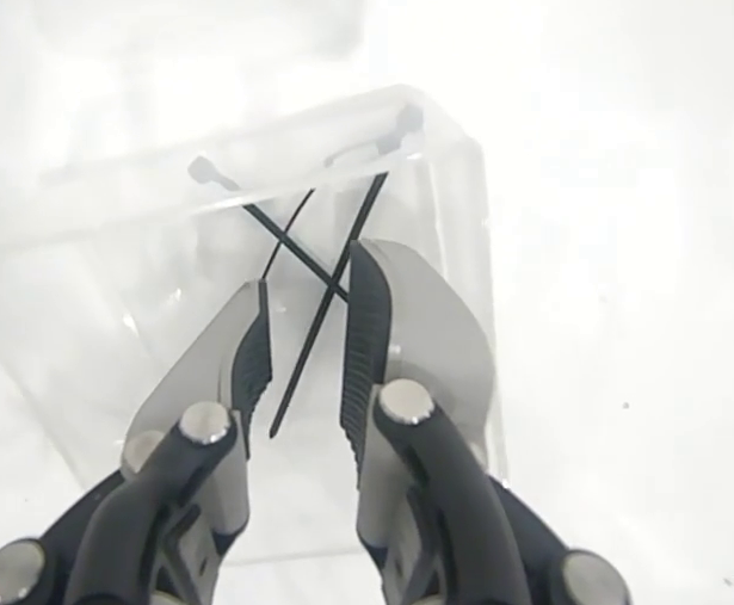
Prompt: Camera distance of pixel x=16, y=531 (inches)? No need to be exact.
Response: 7 in or so.

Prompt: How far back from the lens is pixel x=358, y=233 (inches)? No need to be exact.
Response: I'd say 5 in.

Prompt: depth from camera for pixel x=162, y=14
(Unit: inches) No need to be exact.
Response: I'd say 4 in.

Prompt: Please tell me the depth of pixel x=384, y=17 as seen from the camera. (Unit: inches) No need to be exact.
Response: Its depth is about 4 in.

